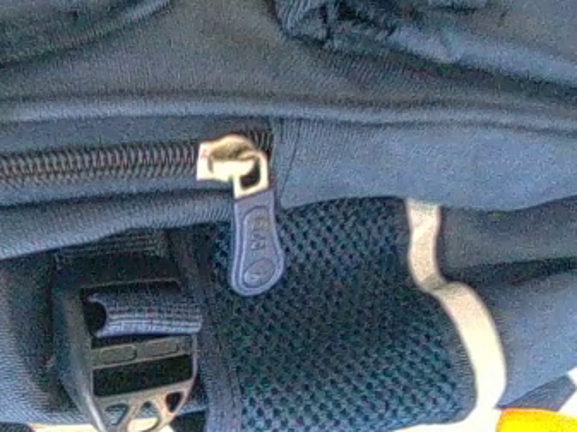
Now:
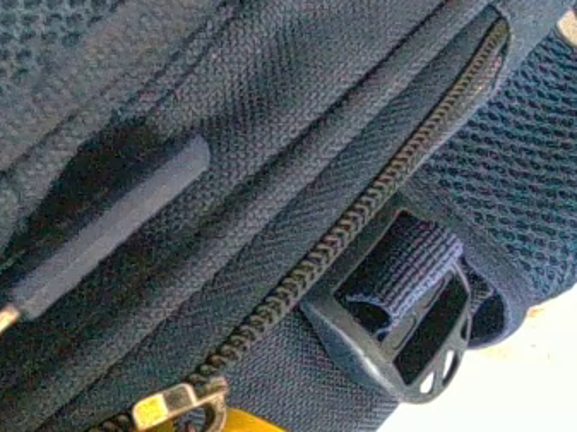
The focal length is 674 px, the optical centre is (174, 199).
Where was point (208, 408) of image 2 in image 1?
moved
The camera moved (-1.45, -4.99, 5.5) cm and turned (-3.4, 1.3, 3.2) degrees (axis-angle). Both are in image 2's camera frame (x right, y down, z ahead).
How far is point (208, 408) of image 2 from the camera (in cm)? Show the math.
Same point in image 1: it moved, so can't triangulate
Depth ≈ 7.9 cm
